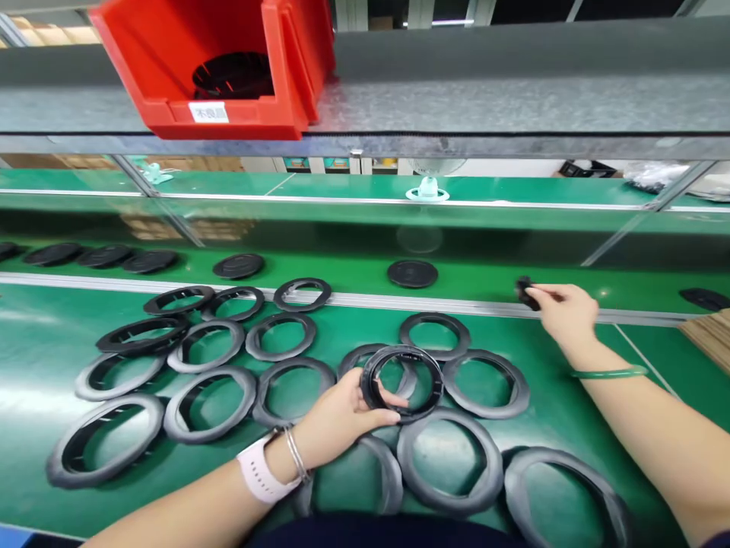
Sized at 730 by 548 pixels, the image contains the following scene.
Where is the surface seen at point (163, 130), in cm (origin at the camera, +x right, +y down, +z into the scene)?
(-20.6, -19.4, 24.8)

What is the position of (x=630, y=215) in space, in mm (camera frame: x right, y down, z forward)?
(993, -289, 860)

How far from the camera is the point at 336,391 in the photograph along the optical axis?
282mm

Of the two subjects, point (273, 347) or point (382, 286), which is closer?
point (273, 347)

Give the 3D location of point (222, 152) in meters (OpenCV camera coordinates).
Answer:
(-0.166, -0.188, 0.282)

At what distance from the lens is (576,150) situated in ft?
0.766

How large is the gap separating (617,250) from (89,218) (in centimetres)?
303.5

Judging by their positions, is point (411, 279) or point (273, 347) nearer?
point (273, 347)

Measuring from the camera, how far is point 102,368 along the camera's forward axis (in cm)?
43.7

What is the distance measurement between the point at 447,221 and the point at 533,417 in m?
0.863

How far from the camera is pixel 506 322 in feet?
1.417

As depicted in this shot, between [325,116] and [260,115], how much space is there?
0.364 feet

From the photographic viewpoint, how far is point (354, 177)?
2328mm

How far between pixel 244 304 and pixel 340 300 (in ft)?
0.685

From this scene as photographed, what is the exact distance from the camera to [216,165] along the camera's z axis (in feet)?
5.367

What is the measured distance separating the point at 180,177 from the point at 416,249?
137.4 centimetres

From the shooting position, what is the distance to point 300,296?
51.2 centimetres

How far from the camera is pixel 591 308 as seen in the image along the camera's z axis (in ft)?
1.149

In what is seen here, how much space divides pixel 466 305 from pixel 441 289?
0.097 m

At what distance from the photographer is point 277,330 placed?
0.447 m
